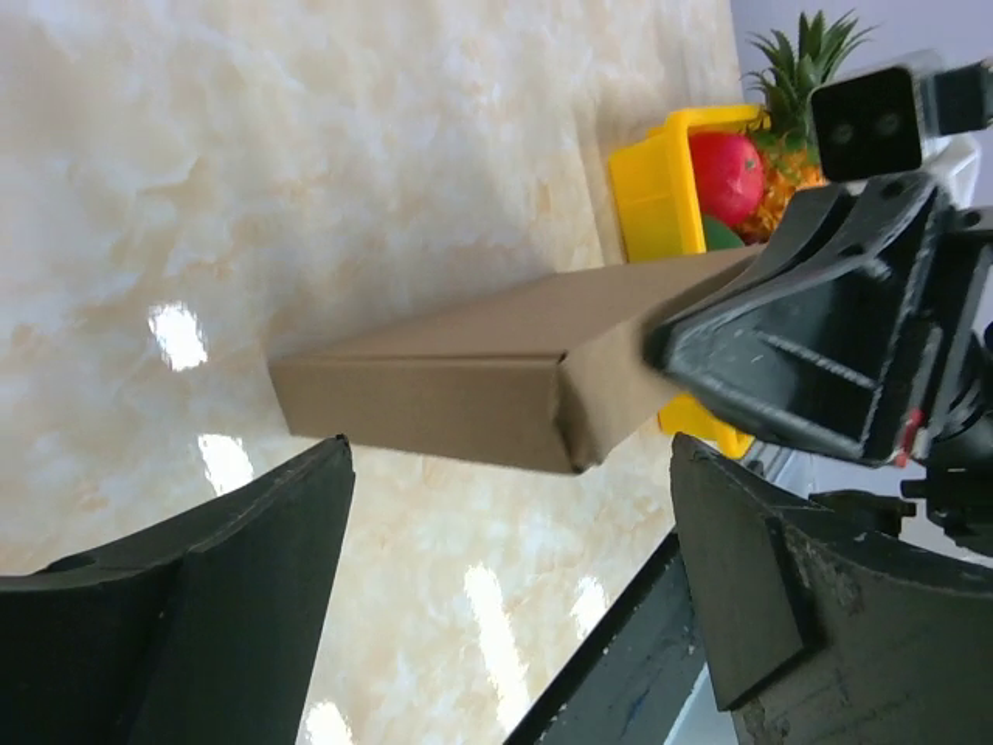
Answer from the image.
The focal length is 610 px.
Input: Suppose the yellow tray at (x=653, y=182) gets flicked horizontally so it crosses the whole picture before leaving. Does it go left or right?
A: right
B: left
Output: B: left
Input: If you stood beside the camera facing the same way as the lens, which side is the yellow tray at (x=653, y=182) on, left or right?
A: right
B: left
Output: A: right
